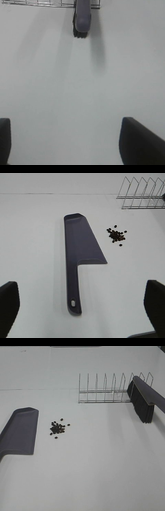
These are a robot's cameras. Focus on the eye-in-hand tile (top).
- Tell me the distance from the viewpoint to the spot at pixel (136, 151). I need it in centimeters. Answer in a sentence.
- Measured from the camera, the spot at pixel (136, 151) is 10.2 cm away.
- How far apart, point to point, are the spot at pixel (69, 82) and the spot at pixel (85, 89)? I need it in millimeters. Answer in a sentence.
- The distance of the spot at pixel (69, 82) from the spot at pixel (85, 89) is about 37 mm.
